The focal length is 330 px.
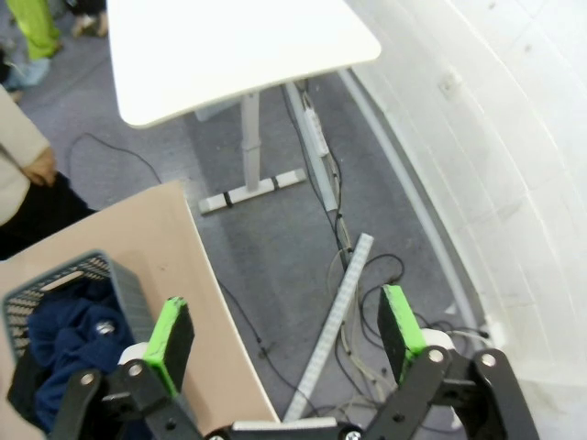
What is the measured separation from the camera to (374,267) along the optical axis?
1493 mm

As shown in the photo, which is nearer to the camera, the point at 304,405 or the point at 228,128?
the point at 304,405

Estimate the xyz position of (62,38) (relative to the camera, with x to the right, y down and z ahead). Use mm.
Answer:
(-1619, -1348, 1670)

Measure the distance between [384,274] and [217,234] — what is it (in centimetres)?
77.7

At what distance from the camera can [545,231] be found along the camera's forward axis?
92.3 centimetres

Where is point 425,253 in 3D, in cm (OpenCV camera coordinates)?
(64.1, 11.3, 153.5)

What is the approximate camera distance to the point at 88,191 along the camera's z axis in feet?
4.711

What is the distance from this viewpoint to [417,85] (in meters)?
1.298

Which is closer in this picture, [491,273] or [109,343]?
[109,343]

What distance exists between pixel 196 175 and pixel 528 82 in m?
1.405

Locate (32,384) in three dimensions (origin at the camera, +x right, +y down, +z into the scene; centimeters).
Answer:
(-35.1, 20.8, 31.6)

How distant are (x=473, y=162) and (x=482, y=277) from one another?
541mm

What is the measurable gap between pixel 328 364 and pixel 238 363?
98.3 cm

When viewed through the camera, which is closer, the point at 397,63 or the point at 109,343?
the point at 109,343

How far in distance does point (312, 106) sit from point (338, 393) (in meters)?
1.406

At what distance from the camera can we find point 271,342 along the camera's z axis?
4.499 feet

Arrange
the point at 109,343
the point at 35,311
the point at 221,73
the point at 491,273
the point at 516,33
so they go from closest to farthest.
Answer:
1. the point at 109,343
2. the point at 35,311
3. the point at 221,73
4. the point at 516,33
5. the point at 491,273

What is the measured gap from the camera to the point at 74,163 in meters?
1.462

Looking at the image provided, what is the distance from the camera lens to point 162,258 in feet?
1.714

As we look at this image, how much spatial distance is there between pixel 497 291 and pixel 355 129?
1062 millimetres

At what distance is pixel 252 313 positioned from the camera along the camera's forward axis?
139.2cm

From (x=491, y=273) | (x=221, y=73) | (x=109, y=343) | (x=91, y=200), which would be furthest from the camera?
(x=91, y=200)

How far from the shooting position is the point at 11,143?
0.523 m
